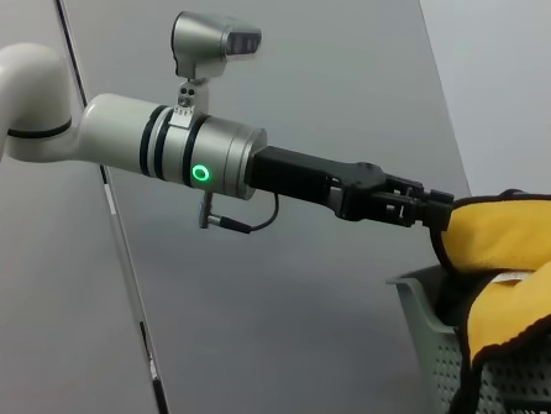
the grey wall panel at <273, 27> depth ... 0.776 metres.
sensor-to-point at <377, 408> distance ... 0.766 metres.
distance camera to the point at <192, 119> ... 0.563 metres.
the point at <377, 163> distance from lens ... 0.803 metres.
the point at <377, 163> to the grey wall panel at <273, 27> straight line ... 0.182 metres.
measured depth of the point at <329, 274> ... 0.768 metres.
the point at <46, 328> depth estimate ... 0.669 metres.
